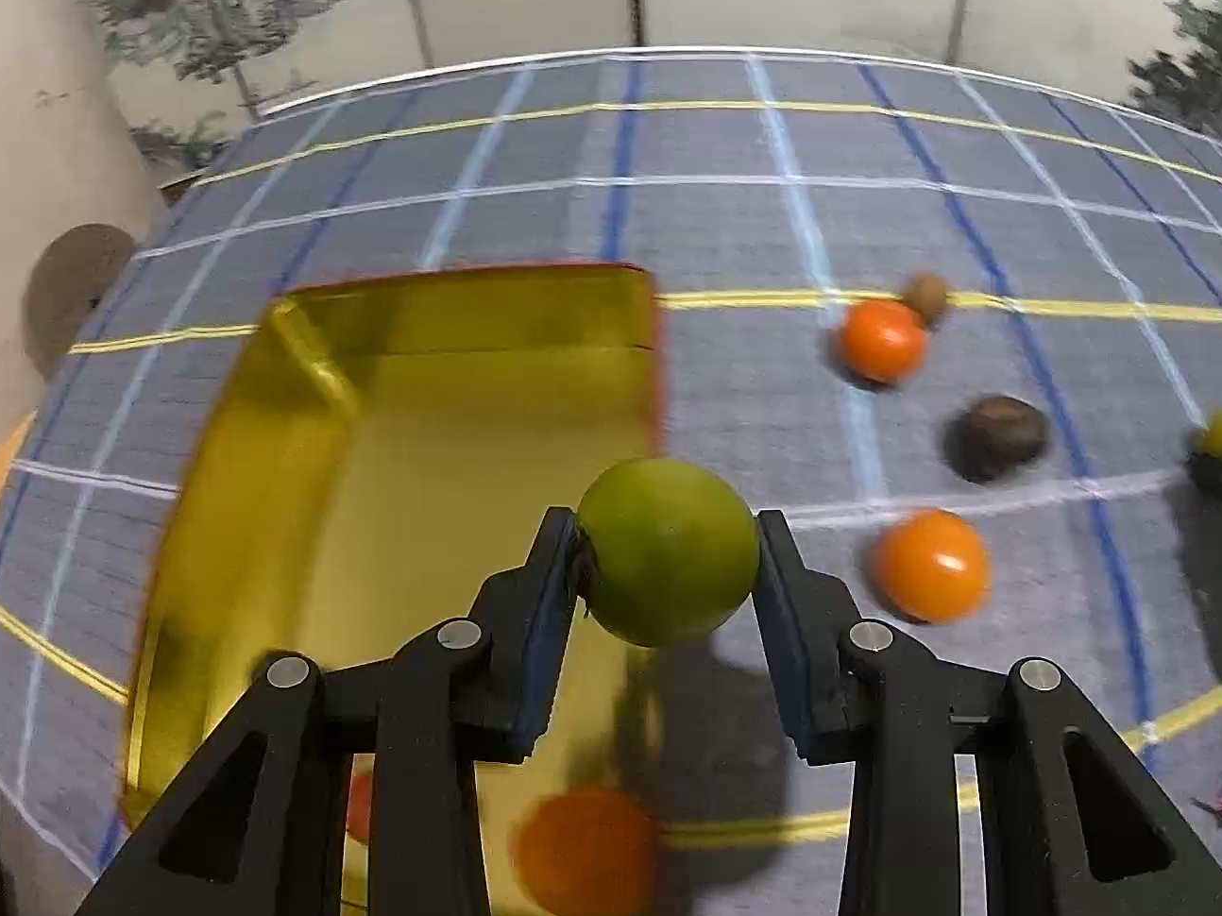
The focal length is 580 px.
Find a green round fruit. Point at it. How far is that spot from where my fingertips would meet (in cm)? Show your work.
Where the fingertips would meet: pixel (659, 524), depth ≈ 13.1 cm
Green round fruit: pixel (667, 553), depth ≈ 9.8 cm
Ahead = object depth - fingertip depth = 9.8 - 13.1 = -3.3 cm
Right of the fingertips ≈ 0.1 cm
Down from the fingertips ≈ -0.3 cm
Distance = sqrt(ahead^2 + right^2 + down^2) = sqrt((-3.3)^2 + 0.1^2 + (-0.3)^2) = 3.3 cm
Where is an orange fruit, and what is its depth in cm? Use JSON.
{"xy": [586, 854], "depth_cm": 10.7}
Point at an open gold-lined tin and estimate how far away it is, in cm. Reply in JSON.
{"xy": [490, 339], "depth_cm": 24.6}
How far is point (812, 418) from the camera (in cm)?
22.7
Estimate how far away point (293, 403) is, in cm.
23.1
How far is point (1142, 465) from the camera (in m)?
0.198
